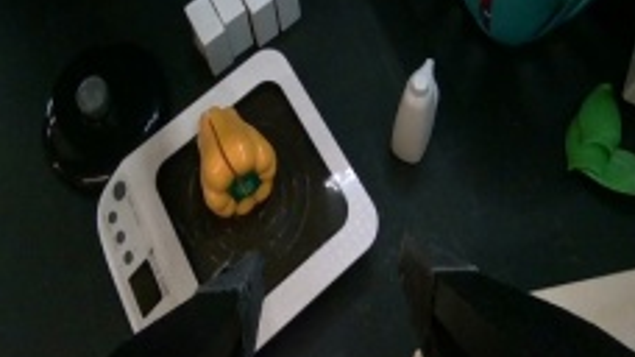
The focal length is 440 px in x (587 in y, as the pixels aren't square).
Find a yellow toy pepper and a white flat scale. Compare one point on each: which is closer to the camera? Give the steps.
Yellow toy pepper: at (229, 160), depth ≈ 28.7 cm
White flat scale: at (302, 218), depth ≈ 31.9 cm
Depths: 28.7 < 31.9
Closer: yellow toy pepper
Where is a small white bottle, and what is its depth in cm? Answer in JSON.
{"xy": [419, 110], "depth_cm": 31.1}
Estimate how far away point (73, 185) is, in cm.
36.6
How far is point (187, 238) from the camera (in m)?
0.321
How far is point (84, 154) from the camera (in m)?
0.363
